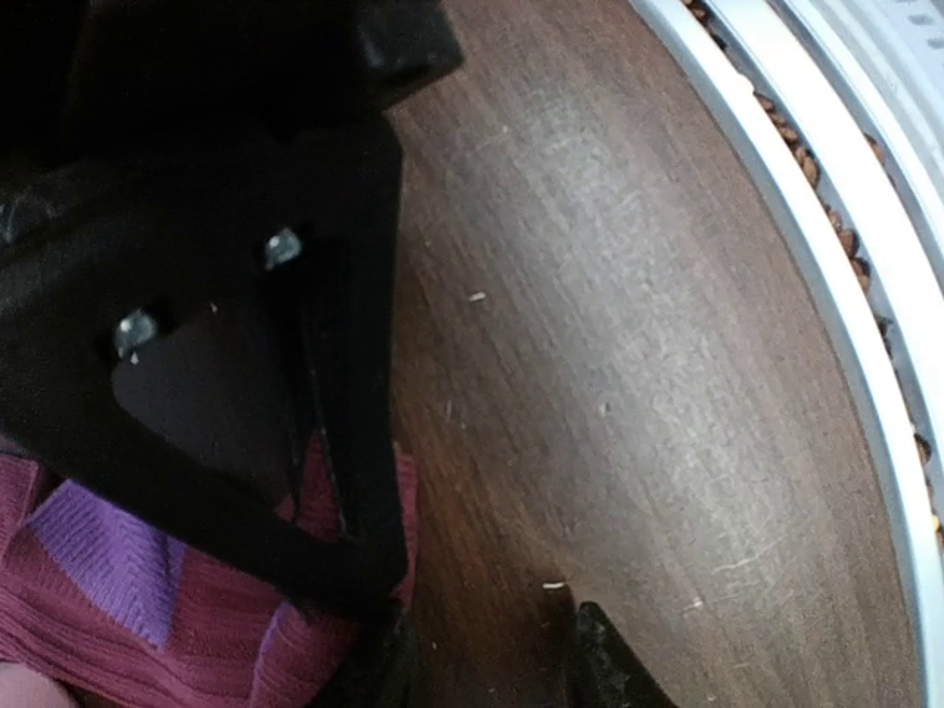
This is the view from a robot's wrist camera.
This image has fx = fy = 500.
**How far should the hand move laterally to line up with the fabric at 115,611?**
9 cm left

